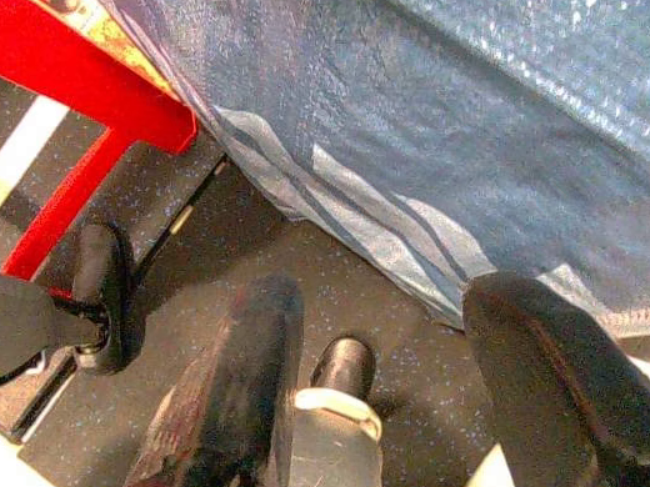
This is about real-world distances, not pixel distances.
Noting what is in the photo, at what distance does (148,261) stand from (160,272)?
0.023 metres

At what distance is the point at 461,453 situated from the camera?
623 millimetres

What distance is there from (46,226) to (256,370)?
0.559 m

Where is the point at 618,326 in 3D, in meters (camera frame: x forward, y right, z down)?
(0.259, 0.149, 0.042)

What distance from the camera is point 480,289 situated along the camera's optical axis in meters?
0.096

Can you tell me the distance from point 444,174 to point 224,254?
1.560 feet

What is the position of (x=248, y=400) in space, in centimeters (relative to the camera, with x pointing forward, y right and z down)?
(6.1, -0.9, 1.9)

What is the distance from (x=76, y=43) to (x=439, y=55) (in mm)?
365

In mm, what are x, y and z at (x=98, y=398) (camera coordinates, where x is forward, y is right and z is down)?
(664, -302, 207)

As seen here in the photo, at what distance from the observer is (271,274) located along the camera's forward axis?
0.643 meters

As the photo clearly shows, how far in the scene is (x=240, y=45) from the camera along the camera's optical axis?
0.241 m

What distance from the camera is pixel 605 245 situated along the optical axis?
0.597ft

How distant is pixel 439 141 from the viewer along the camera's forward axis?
0.192m

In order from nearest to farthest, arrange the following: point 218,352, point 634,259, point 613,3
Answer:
point 218,352
point 613,3
point 634,259

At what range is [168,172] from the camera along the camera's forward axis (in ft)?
2.135

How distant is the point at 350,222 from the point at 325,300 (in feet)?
0.980

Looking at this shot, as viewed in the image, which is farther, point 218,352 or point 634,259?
point 634,259

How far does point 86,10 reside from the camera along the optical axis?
820mm

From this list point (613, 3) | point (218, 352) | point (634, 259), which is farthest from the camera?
point (634, 259)

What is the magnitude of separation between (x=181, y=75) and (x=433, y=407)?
0.490 metres

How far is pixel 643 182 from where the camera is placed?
0.473 ft

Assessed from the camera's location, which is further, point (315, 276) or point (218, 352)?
point (315, 276)

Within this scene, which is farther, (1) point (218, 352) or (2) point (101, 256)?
(2) point (101, 256)
